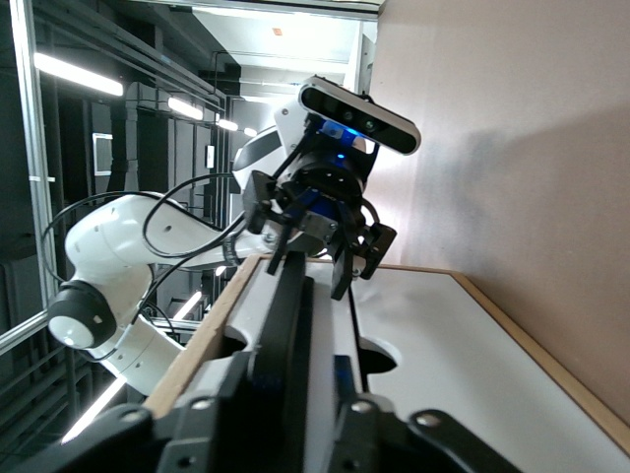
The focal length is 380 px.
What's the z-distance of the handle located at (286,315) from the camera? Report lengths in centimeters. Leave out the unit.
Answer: 19.1
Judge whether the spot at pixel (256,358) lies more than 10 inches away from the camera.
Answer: No
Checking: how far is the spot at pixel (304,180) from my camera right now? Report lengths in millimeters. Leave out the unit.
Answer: 273
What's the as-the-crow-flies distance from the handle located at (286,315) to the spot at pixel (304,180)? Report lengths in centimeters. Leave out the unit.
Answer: 11.5
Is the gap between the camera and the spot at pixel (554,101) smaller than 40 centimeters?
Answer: Yes
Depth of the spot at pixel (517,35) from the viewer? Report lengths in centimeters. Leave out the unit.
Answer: 29.5
